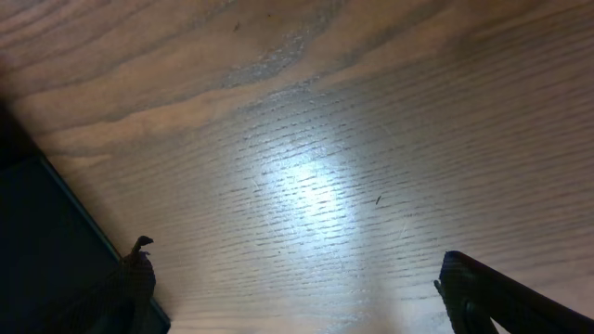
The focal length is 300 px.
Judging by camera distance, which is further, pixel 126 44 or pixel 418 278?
pixel 418 278

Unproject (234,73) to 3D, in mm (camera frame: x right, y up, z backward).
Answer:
(-31, 48, -158)

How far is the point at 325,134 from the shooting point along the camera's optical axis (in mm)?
166

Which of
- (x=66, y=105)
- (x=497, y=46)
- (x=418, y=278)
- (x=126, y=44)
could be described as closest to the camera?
(x=497, y=46)

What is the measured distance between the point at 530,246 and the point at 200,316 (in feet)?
0.83

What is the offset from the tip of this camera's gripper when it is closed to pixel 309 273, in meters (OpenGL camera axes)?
(0.011, -0.042, -0.122)

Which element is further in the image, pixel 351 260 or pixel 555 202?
pixel 351 260

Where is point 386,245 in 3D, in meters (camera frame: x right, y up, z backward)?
(0.060, -0.052, -0.195)

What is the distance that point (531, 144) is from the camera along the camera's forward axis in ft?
0.49

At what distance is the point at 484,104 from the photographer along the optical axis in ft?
0.48

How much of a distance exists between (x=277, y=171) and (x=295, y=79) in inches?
2.20

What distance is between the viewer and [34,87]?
0.590ft

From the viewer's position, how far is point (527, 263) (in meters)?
0.18

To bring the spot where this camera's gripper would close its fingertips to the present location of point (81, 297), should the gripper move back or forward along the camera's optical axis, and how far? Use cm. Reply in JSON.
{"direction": "back", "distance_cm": 2.9}

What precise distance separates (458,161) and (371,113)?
0.05m

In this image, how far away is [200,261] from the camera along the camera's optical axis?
228 mm

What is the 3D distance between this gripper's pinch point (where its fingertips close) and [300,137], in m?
0.09

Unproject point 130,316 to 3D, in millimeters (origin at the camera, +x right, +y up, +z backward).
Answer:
(-46, -43, -84)

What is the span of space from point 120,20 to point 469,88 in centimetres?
17.8

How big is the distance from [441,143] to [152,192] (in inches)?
7.17

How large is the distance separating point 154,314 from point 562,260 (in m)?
0.30

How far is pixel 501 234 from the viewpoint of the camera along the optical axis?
0.18m

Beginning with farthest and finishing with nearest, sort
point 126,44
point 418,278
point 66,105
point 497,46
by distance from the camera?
1. point 418,278
2. point 66,105
3. point 126,44
4. point 497,46

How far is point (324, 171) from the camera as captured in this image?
0.18 metres

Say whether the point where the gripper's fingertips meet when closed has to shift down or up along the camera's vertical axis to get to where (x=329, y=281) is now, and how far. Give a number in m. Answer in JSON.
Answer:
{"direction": "down", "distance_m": 0.049}

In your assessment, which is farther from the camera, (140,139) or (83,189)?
(83,189)

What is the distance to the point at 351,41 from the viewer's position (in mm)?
142
